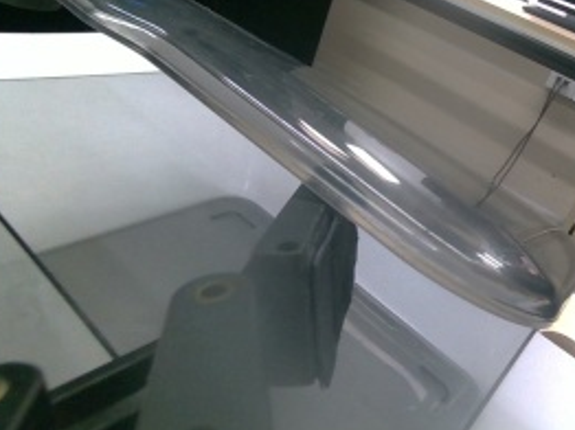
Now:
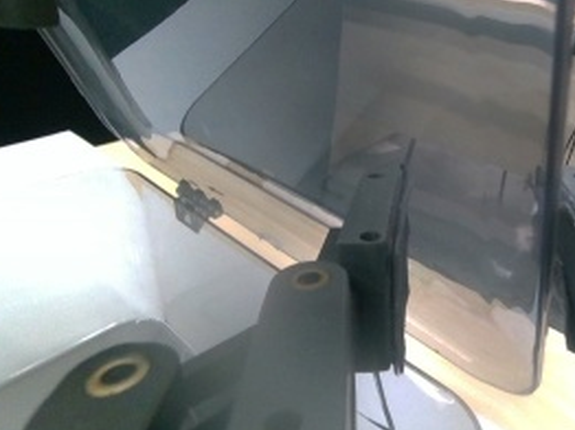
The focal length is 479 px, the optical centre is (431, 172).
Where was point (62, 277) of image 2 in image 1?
[197, 146]
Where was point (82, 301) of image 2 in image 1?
[200, 170]
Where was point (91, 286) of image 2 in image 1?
[210, 159]
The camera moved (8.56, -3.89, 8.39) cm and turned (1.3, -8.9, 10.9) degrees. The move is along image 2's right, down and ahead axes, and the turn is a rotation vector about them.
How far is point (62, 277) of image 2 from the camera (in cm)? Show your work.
Same point in image 1: (197, 146)
Lens distortion: small
Without the rotation = (197, 146) rotated by (-1.3, 8.9, -10.9) degrees = (283, 193)
Parallax in x = 283 − 62 = 221 px
Pixels from centre = 283 − 431 = -148 px
Depth = (focal length × move right − pixels from centre × move ahead) ÷ parallax = (479 × 8.56 − (-148) × 8.39) ÷ 221 = (4100.24 − (-1241.72)) ÷ 221 = 5341.96 ÷ 221 = 24.2 cm
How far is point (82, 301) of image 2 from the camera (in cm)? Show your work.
Same point in image 1: (200, 170)
Lens distortion: small
Without the rotation = (200, 170) rotated by (-1.3, 8.9, -10.9) degrees = (290, 215)
Parallax in x = 290 − 82 = 208 px
Pixels from centre = 290 − 431 = -141 px
Depth = (focal length × move right − pixels from centre × move ahead) ÷ parallax = (479 × 8.56 − (-141) × 8.39) ÷ 208 = (4100.24 − (-1182.99)) ÷ 208 = 5283.23 ÷ 208 = 25.4 cm
